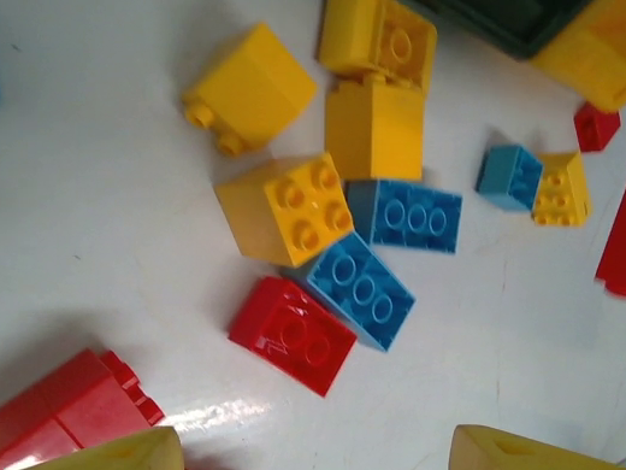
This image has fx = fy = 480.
If a scanner read this picture from top to bottom, which of the red lego at (281, 323) or the blue lego at (512, 172) would get scanned first?
The blue lego

Suppose the image is mirrored top-to-bottom; is the red lego at (281, 323) then positioned lower in it than the yellow brick at (254, 88)?
No

Does nudging the blue lego at (512, 172) on its right side, as the camera sees it, move it closer or farther, relative to the red lego at (281, 323)?
Closer

In a left-right mirrored copy of the photo, which side of the blue lego at (512, 172) is the red lego at (281, 323) on, right or left?
Right

